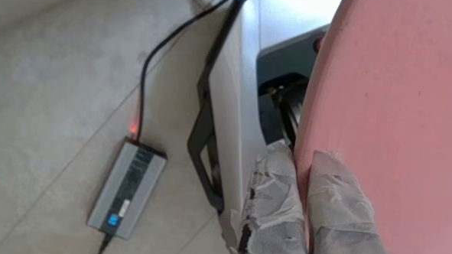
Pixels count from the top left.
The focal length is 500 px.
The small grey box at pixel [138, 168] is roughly 9.8 cm across.
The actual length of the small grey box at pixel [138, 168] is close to 21.5 cm.
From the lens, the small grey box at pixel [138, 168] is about 107.4 cm away.
